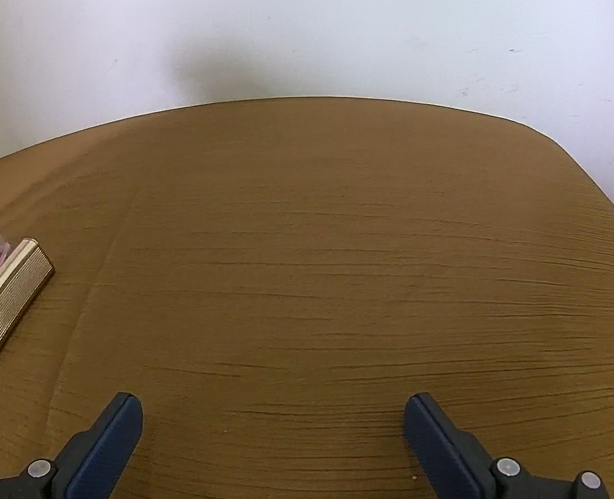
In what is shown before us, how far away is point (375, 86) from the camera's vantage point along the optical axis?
0.348 metres

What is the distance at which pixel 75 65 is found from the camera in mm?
317

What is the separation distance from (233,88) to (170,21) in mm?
113

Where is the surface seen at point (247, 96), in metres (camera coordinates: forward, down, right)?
(0.365, -0.181, -0.063)

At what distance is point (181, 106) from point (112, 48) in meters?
0.122

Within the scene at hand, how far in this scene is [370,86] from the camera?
34.8cm

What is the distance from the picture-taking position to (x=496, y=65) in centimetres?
30.7

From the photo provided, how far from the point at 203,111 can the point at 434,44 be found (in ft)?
0.885

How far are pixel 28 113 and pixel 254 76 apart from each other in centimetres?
34.2

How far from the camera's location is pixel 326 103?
351mm

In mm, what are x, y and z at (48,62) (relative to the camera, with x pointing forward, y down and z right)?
(305, -271, -323)

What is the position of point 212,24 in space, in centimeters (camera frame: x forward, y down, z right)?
(30.4, -25.1, -9.2)

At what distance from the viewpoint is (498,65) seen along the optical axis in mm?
307

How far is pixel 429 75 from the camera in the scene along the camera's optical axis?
332mm

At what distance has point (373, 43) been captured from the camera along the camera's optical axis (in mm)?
315

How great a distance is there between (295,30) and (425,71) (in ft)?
0.474

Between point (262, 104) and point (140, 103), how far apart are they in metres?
0.156

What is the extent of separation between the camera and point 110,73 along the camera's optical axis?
332 mm
